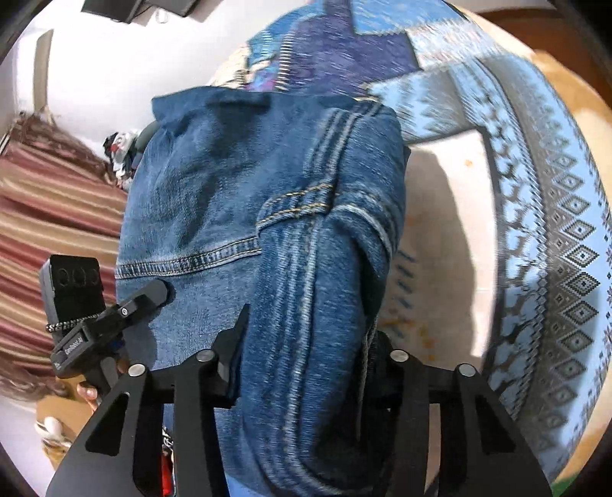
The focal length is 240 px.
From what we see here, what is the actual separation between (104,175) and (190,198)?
2234 millimetres

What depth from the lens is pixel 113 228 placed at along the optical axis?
57.28 inches

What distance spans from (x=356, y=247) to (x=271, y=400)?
0.059 metres

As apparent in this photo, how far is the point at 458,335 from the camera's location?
0.357 feet

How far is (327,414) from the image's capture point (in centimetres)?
6.2

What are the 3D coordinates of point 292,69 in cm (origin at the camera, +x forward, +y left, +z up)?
(26.4, 0.9, 26.5)

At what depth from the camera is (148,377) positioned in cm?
6.1

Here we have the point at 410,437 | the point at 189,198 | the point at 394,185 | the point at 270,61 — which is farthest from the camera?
the point at 270,61

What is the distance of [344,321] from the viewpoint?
0.071 metres

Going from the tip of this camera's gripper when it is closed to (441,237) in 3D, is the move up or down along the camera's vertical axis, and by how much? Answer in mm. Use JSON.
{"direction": "up", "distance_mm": 46}

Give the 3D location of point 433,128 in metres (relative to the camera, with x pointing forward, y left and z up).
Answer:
(0.149, -0.109, 0.101)

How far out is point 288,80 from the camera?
0.263 m

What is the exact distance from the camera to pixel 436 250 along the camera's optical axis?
133 mm

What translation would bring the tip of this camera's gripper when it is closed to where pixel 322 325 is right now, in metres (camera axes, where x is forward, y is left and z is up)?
(-0.058, -0.006, 0.014)

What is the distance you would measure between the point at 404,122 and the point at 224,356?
0.215m

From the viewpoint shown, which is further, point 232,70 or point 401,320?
point 232,70

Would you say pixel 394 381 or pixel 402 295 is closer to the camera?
pixel 394 381

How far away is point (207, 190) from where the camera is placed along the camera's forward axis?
0.534ft

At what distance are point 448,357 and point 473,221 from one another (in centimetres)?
8.5

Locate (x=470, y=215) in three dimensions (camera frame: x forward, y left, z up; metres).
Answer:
(0.119, -0.110, 0.024)

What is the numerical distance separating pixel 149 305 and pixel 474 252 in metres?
0.225

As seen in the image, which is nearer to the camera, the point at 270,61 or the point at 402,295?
the point at 402,295

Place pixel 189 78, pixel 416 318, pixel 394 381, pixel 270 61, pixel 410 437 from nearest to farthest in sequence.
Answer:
pixel 410 437 < pixel 394 381 < pixel 416 318 < pixel 270 61 < pixel 189 78

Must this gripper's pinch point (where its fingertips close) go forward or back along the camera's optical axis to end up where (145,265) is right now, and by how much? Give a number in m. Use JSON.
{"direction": "forward", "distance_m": 0.034}

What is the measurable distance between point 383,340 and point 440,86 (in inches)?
8.53

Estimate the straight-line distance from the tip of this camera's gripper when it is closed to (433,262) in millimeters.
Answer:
90

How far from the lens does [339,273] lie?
0.076 metres
